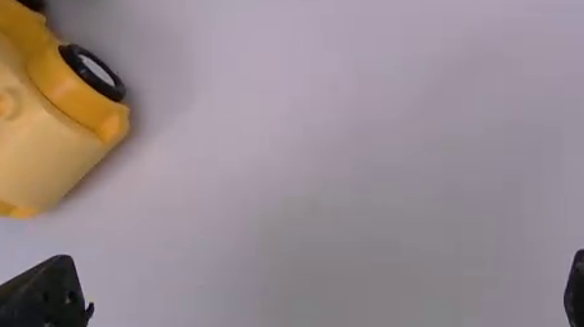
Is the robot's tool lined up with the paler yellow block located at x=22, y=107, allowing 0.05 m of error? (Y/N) N.
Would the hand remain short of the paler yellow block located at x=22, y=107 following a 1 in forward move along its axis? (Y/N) Y.
